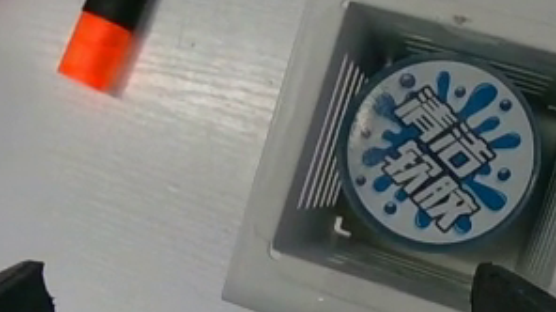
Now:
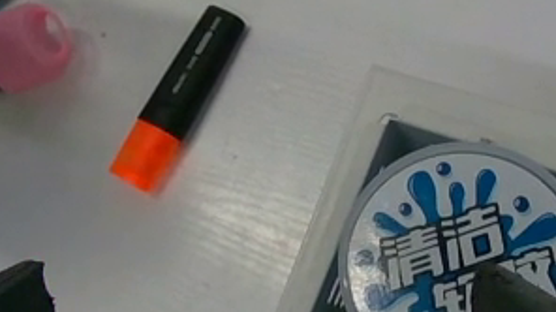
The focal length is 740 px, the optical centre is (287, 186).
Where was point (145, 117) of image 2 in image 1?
[90, 9]
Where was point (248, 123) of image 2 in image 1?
[203, 5]
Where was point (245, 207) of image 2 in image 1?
[207, 99]
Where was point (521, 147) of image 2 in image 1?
[500, 25]
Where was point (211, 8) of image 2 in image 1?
out of view
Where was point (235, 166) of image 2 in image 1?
[193, 54]
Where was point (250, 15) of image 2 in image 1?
out of view
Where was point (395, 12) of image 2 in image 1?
out of view
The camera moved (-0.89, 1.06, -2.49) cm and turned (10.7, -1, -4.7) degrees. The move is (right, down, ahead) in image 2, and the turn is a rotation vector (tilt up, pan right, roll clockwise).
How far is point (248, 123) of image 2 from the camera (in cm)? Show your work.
Same point in image 1: (203, 5)
Lens distortion: small
Without the rotation = (203, 5) rotated by (-10.7, 1, 4.7) degrees = (227, 141)
Parallax in x = 227 − 248 = -21 px
Pixels from centre = 227 − 287 = -60 px
Depth = (focal length × move right − pixels from centre × move ahead) ÷ parallax = (740 × (-0.89) − (-60) × (-2.49)) ÷ (-21) = (-658.6 − 149.4) ÷ (-21) = -808 ÷ (-21) = 38.5 cm
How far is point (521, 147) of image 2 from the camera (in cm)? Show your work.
Same point in image 1: (500, 25)
Lens distortion: small
Without the rotation = (500, 25) rotated by (-10.7, 1, 4.7) degrees = (516, 183)
Parallax in y = 183 − 147 = 36 px
Pixels from centre = 183 − 186 = -3 px
Depth = (focal length × move down − pixels from centre × move ahead) ÷ parallax = (740 × 1.06 − (-3) × (-2.49)) ÷ 36 = (784.4 − 7.47) ÷ 36 = 776.93 ÷ 36 = 21.6 cm
